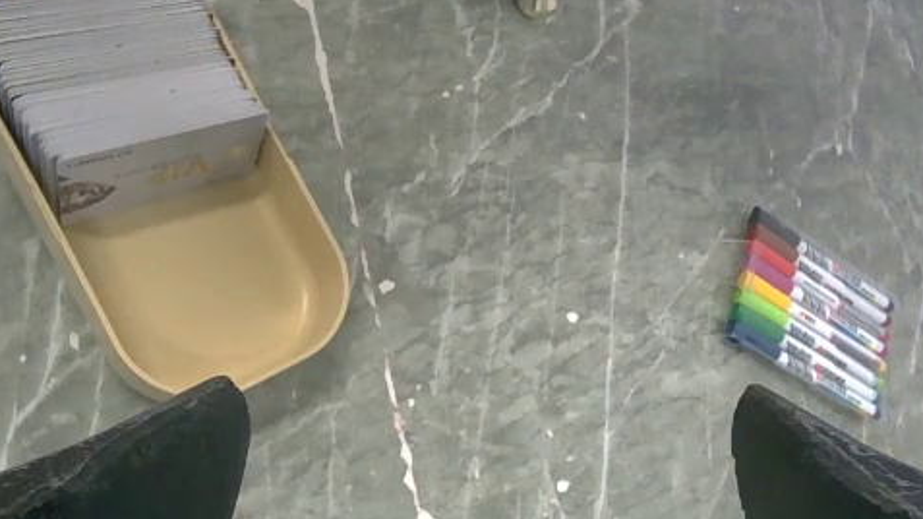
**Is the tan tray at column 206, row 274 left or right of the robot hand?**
left

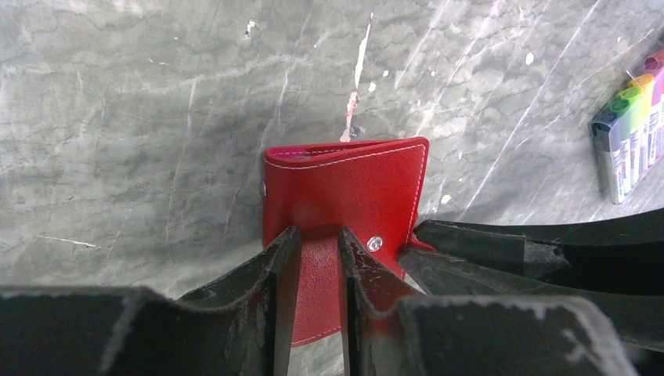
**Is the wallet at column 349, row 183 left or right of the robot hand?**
right

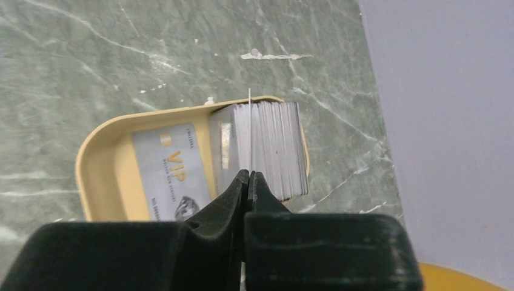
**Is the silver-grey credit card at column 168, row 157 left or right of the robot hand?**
left

